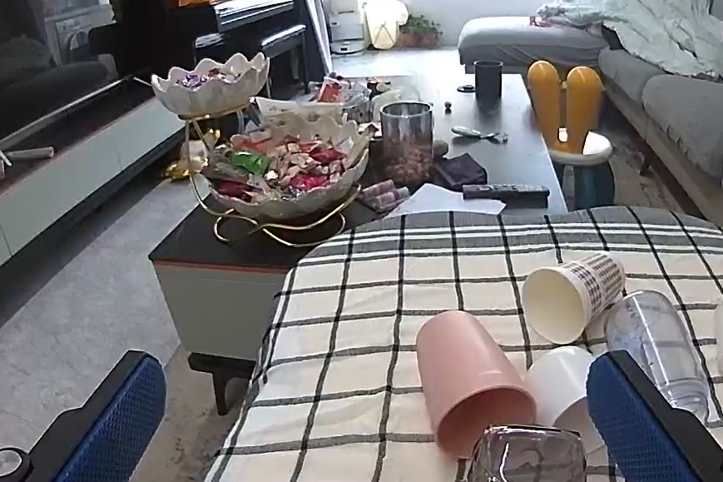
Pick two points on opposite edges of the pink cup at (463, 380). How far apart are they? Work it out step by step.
Real span ≈ 6.4 cm
Edge pixels: (426, 401), (506, 357)
Apparent span = √((506 - 426)² + (401 - 357)²) = 91 px
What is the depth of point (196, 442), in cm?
91.1
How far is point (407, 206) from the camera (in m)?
0.88
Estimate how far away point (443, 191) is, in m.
0.92
